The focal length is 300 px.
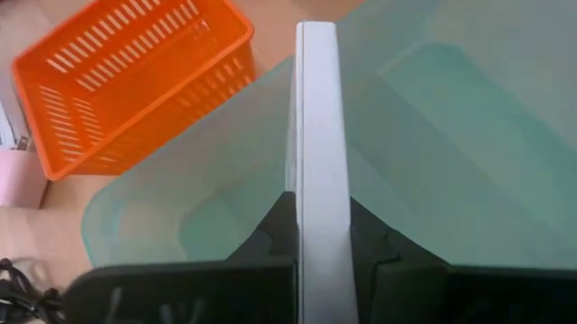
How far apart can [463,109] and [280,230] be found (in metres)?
0.17

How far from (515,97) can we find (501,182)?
58 millimetres

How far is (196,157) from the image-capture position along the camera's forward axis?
0.22 meters

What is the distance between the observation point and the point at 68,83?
23.6 centimetres

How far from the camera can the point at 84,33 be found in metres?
0.22

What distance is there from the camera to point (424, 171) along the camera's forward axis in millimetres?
189

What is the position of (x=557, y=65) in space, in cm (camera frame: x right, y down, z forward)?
(17.3, -6.2, 19.0)

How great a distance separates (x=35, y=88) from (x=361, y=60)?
237 mm

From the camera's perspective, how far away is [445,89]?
20.1cm

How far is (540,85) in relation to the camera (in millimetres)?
188

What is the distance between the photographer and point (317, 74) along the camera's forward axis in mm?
104

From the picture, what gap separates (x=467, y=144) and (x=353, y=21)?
4.93 inches

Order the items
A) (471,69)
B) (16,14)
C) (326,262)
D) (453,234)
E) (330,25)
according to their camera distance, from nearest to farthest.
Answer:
1. (326,262)
2. (330,25)
3. (453,234)
4. (471,69)
5. (16,14)

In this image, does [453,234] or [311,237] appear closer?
[311,237]

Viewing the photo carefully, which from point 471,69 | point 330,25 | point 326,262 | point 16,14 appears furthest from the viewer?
point 16,14

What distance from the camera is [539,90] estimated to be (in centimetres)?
18.8

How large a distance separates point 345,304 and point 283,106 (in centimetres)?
16.2

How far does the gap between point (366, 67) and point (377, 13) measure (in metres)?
0.05

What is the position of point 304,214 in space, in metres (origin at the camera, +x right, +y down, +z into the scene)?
(0.004, 0.014, 0.080)

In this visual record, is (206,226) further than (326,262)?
Yes

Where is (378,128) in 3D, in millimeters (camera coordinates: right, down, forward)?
(61, -23, 203)

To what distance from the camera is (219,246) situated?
19.9 centimetres

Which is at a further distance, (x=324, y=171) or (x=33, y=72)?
(x=33, y=72)
